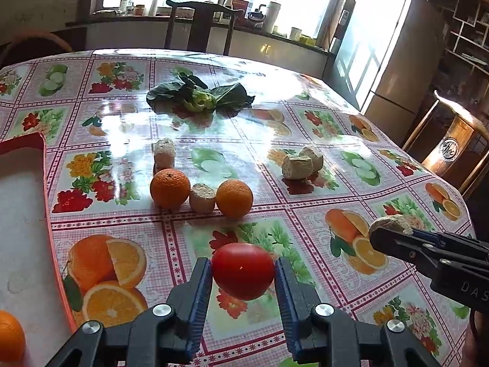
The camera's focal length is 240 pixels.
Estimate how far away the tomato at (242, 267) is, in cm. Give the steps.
Actual span ≈ 3.0 cm
Edge pixels: (241, 242), (244, 301)
Apparent span = sqrt((244 - 241)^2 + (301 - 242)^2) = 59 px
Distance = focal length * actual span / apparent span = 240 * 3.0 / 59 = 12.2 cm
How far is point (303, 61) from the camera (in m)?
1.576
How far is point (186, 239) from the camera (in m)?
0.194
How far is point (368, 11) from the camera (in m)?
1.125
